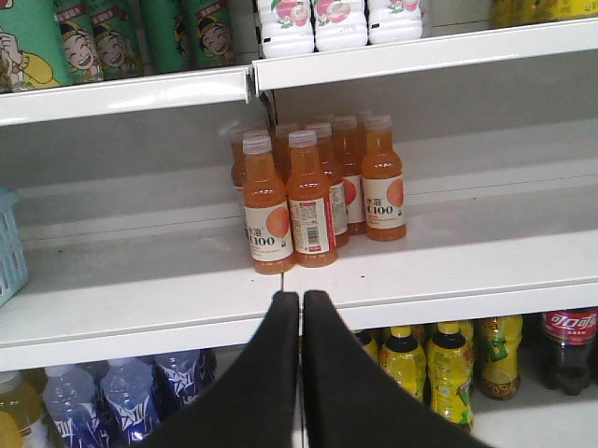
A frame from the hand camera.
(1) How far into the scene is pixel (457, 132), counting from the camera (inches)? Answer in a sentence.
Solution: Measured from the camera, pixel (457, 132) is 33.2 inches away.
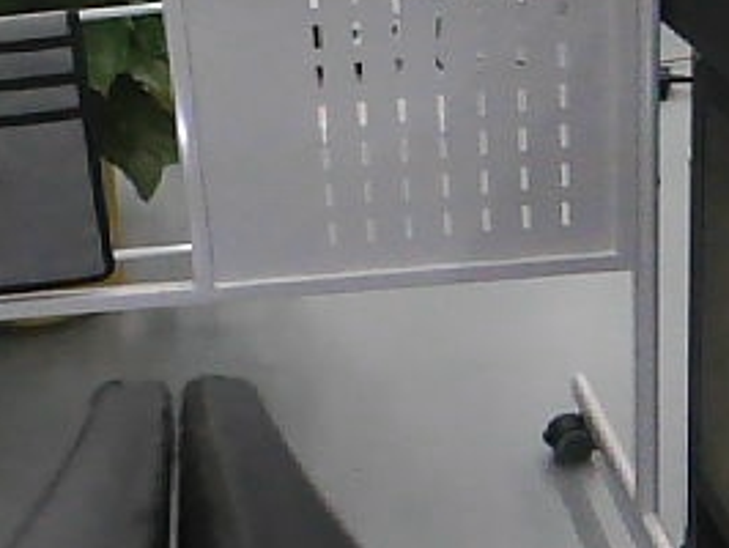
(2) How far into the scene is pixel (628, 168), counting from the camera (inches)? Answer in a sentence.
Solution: Measured from the camera, pixel (628, 168) is 54.7 inches away.
